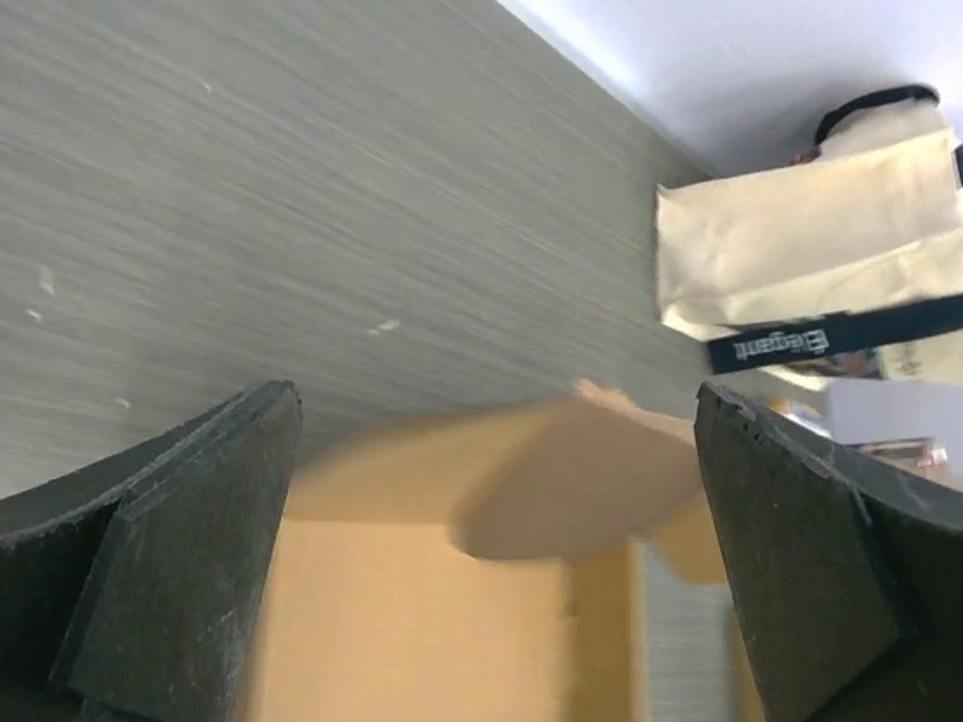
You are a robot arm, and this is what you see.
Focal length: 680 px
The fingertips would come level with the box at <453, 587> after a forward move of 62 millimetres.
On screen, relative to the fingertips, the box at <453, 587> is lower.
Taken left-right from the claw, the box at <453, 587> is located 33 millimetres left.
